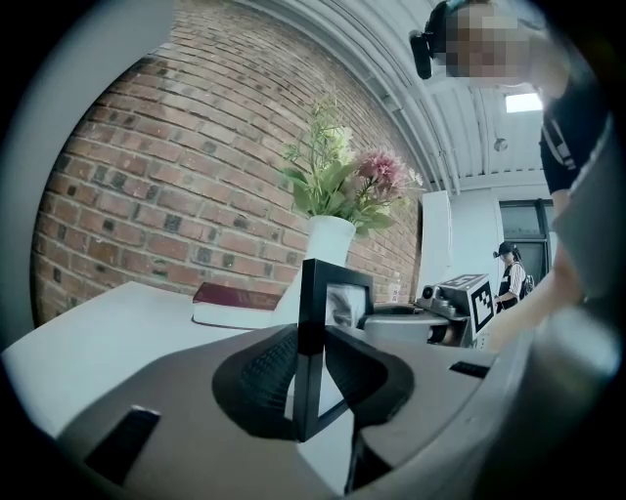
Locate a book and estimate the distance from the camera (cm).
x=241, y=299, 30.0 cm
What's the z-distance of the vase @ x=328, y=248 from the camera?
Around 15.8 cm.
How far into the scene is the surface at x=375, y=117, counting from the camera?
Around 90.7 cm.
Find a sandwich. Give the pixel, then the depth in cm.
Not visible.
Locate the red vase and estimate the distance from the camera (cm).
Can't see any red vase.
